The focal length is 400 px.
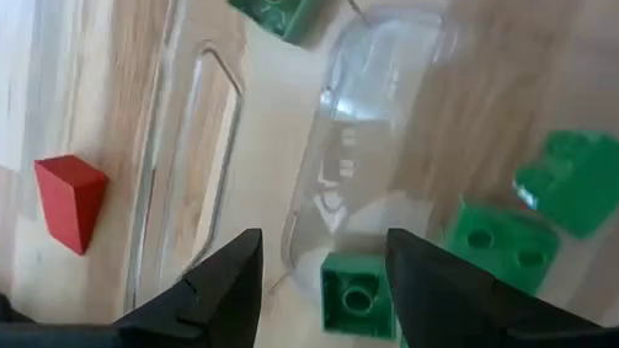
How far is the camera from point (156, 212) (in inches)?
8.96

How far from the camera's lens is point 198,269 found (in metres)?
0.076

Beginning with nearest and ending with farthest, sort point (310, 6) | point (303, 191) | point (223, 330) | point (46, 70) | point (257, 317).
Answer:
point (223, 330), point (257, 317), point (310, 6), point (303, 191), point (46, 70)

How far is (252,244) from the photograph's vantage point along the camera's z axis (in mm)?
93

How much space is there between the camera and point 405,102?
0.594 feet

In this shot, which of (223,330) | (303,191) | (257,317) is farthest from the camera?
(303,191)

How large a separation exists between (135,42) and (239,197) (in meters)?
0.100

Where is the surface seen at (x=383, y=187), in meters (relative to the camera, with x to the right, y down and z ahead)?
(0.035, 0.007, 0.192)

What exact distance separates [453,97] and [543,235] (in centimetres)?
6.6

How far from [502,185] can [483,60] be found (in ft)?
0.177

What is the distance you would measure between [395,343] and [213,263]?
0.160m

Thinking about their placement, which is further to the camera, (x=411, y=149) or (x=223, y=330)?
(x=411, y=149)

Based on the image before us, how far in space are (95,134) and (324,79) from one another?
14.0cm

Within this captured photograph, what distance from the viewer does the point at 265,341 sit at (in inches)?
9.02

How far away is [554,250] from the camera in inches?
5.78

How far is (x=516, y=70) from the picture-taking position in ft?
0.550

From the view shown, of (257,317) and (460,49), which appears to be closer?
(257,317)

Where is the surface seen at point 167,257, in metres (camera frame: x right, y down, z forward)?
(-0.085, 0.050, 0.233)

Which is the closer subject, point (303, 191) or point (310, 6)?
point (310, 6)

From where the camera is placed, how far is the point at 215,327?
0.061m

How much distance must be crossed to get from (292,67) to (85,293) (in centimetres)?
20.4

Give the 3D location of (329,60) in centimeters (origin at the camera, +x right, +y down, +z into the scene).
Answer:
(0.9, -5.2, 18.5)

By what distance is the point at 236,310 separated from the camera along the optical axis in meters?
0.073
